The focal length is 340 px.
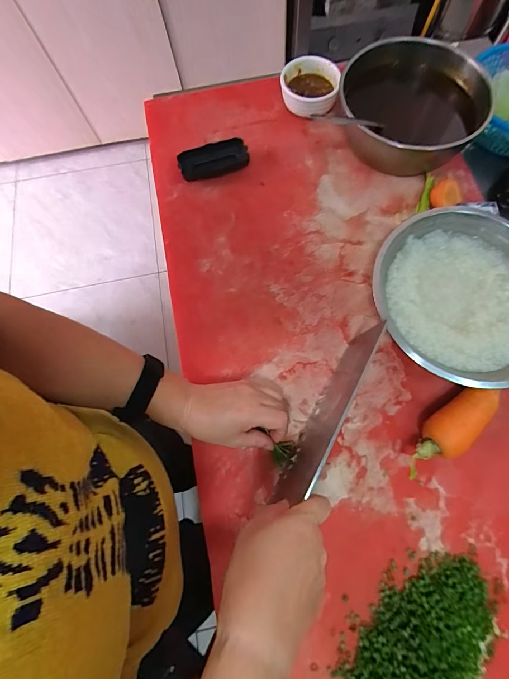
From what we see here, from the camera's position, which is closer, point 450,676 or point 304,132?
point 450,676

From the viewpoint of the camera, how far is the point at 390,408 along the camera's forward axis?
44.3cm

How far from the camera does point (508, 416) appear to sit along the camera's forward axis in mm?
432

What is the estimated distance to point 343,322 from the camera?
473 millimetres

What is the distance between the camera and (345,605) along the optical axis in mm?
393

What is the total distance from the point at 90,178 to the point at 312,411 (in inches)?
58.75

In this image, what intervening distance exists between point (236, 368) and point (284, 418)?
0.106m

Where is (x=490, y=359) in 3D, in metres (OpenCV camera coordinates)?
(0.279, 0.022, 0.396)

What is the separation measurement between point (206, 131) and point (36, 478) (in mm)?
572

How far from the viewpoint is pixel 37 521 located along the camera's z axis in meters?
0.193

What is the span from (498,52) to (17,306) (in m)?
0.801

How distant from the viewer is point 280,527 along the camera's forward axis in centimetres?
27.4

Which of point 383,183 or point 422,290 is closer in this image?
point 422,290

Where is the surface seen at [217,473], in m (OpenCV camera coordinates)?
(-0.044, 0.159, 0.438)

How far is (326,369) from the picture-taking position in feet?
1.506

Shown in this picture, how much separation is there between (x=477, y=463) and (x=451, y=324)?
0.170 m

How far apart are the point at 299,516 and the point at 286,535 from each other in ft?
0.065

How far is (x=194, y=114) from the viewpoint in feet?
1.882

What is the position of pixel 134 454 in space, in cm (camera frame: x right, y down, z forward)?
(-12.5, 11.9, 38.5)

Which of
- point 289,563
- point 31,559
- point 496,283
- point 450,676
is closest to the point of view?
point 31,559

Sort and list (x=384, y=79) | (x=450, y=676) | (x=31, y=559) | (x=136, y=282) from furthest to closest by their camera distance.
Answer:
1. (x=136, y=282)
2. (x=384, y=79)
3. (x=450, y=676)
4. (x=31, y=559)

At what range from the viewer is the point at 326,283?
0.490 metres
